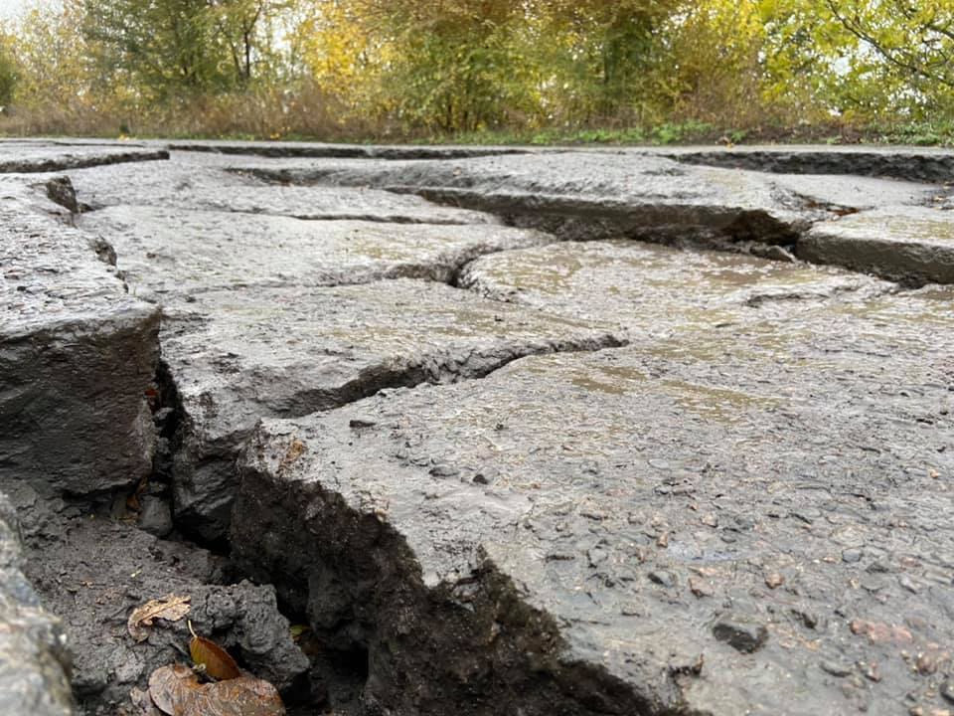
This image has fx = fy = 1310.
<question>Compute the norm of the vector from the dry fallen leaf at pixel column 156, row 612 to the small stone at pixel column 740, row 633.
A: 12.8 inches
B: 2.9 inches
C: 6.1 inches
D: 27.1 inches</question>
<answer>A</answer>
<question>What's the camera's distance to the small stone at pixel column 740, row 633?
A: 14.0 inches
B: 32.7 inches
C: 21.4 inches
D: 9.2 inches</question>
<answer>C</answer>
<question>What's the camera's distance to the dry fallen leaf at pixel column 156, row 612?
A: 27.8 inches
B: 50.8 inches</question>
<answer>A</answer>
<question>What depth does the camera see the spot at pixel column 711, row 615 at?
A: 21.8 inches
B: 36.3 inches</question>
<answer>A</answer>
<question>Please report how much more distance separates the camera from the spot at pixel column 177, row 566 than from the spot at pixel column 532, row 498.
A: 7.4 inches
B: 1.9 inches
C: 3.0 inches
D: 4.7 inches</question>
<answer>D</answer>
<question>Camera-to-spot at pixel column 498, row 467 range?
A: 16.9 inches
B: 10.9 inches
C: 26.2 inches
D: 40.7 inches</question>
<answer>C</answer>
